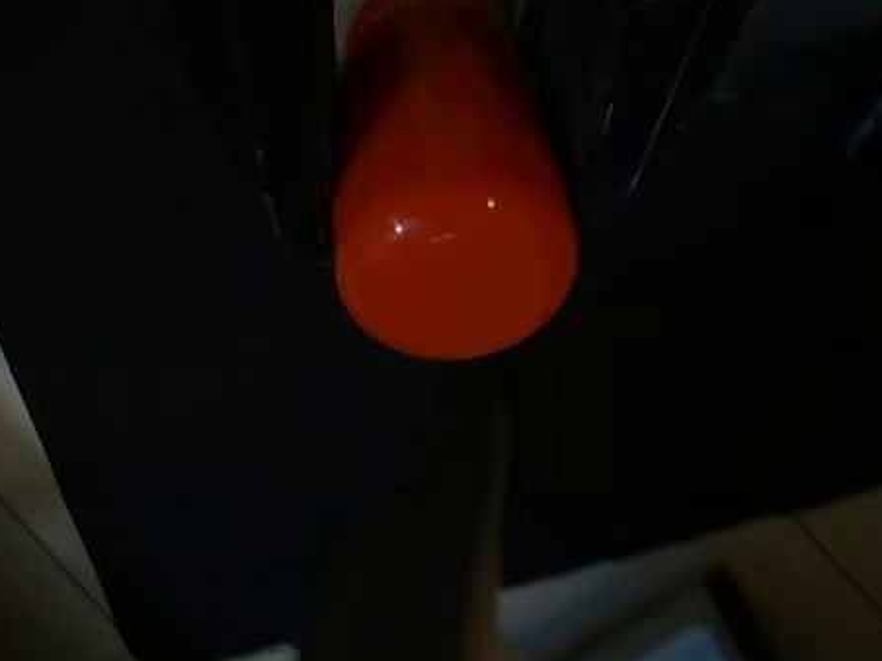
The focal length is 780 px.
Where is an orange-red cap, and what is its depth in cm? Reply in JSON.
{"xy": [451, 215], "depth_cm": 6.8}
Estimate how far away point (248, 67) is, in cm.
6.7
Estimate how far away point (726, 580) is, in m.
0.620
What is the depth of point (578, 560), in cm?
65.4
